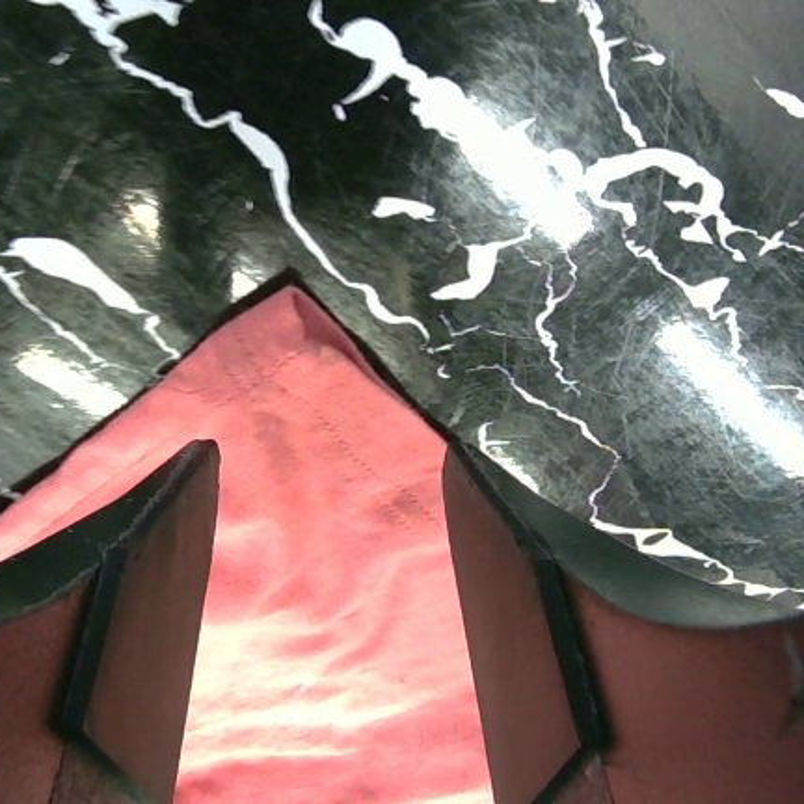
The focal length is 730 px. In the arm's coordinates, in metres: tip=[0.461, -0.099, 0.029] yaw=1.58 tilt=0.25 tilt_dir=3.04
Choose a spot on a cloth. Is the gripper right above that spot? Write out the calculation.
Cloth: pixel (332, 674)
Where the gripper would land: (326, 404)
Error right in the image ≈ 0.001 m
Error up in the image ≈ -0.117 m
Image right, in the arm's axes = (cos(yaw), sin(yaw)) = (cos(1.58), sin(1.58)) = (-0.009, 1.000)
Image up, in the arm's axes = (-sin(yaw), cos(yaw)) = (-1.000, -0.009)
Move = error right · image right + error up · image up = 0.001 · (-0.009, 1.000) + (-0.117) · (-1.000, -0.009) = (0.117, 0.002) m
Goal = tip + move = (0.461, -0.099) + (0.117, 0.002) = (0.578, -0.097) m
Length of the move = √(0.117² + 0.002²) = 0.117 m
Lined up (within 0.02 m)? 0.117 ≥ 0.02, so no
